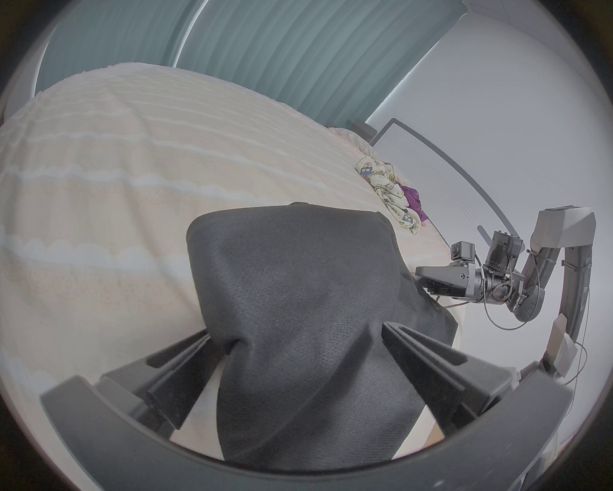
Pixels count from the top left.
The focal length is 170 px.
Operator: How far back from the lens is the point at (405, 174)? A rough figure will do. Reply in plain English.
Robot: I'd say 115 cm.
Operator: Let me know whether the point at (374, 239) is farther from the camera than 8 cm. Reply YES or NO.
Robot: YES
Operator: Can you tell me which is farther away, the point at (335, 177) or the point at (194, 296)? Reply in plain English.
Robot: It's the point at (335, 177).
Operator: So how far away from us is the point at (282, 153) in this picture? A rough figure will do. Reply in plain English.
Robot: It's about 27 cm away.
